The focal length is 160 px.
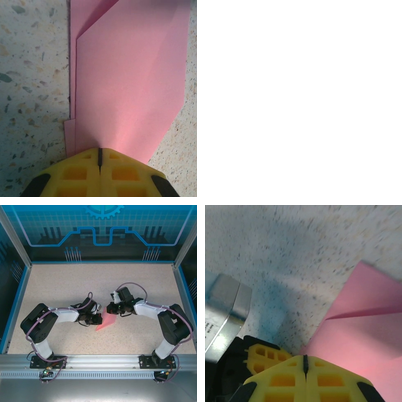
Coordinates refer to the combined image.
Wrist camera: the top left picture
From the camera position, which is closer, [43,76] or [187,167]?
[43,76]

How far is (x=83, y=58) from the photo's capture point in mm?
78

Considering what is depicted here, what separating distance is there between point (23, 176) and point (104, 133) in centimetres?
4.6

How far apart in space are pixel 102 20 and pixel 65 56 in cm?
2.7

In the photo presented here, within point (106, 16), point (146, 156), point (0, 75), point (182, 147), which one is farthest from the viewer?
point (182, 147)

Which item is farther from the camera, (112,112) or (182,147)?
(182,147)

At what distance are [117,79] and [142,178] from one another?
53 mm

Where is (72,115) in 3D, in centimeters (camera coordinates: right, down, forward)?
(-1.3, 0.9, 8.1)

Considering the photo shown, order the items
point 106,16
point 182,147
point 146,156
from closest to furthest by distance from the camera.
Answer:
point 106,16
point 146,156
point 182,147

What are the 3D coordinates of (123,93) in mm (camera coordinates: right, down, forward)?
(16, -3, 99)

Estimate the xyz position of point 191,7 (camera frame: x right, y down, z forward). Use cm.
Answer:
(7.1, -6.9, 12.1)

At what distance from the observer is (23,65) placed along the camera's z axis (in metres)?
0.06

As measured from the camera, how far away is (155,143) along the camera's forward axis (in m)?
0.13

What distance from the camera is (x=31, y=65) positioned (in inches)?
2.60

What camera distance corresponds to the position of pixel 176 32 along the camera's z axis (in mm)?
117

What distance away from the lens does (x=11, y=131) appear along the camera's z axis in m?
0.07

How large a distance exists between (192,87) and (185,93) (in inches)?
0.46

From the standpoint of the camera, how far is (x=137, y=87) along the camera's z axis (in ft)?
0.34

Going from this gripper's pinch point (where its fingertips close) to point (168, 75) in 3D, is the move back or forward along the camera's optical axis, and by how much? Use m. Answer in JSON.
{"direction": "forward", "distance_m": 0.029}

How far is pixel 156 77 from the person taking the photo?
114 millimetres

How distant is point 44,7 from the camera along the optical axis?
0.212 ft

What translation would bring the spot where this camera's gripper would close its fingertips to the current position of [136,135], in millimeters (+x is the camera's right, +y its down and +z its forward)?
(26, -8, 20)

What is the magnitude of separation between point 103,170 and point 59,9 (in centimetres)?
7.1

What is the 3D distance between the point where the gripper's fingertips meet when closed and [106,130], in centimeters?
1.6

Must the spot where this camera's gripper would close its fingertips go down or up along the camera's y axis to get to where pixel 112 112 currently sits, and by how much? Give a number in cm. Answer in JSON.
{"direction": "up", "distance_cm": 2.6}

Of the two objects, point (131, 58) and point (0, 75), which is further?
point (131, 58)

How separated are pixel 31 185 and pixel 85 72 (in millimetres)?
53
